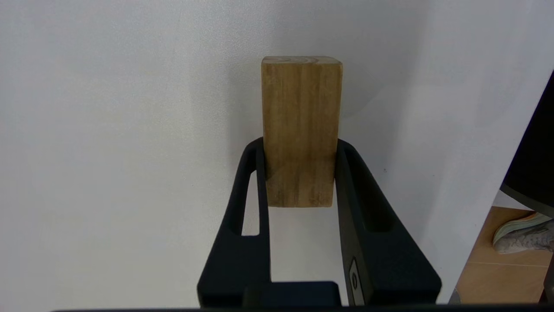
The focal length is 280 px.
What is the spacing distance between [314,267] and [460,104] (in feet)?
0.388

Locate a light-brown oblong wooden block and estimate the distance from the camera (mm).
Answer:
(300,108), 99 mm

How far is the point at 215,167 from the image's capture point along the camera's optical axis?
13.9 centimetres

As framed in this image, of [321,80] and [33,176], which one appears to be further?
[33,176]

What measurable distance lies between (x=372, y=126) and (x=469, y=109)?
0.150ft

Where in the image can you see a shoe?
(523,232)

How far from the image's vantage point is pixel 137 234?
6.16 inches

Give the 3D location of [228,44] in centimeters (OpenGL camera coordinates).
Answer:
(-2.2, 4.8, -11.5)

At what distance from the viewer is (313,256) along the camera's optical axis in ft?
0.544

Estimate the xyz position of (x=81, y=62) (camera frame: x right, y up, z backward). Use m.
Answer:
(-0.084, 0.041, -0.117)

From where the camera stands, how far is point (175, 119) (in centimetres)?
12.8

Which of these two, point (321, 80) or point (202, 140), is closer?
point (321, 80)

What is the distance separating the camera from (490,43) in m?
0.117

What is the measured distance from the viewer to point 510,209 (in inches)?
37.58

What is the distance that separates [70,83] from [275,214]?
11.4 cm

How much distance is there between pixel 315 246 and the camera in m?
0.163

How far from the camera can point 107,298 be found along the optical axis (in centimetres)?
17.9

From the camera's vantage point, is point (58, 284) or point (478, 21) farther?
point (58, 284)
